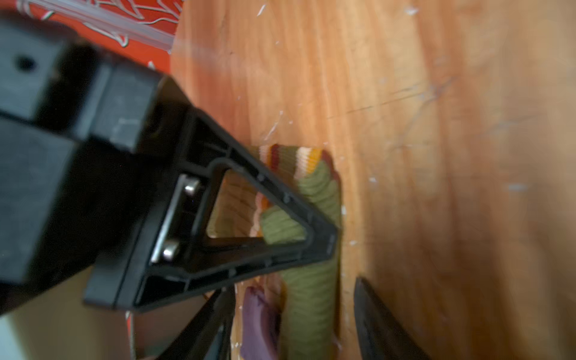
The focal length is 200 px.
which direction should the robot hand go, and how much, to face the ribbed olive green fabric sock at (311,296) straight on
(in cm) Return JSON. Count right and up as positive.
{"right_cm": 1.0, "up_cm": -0.6}
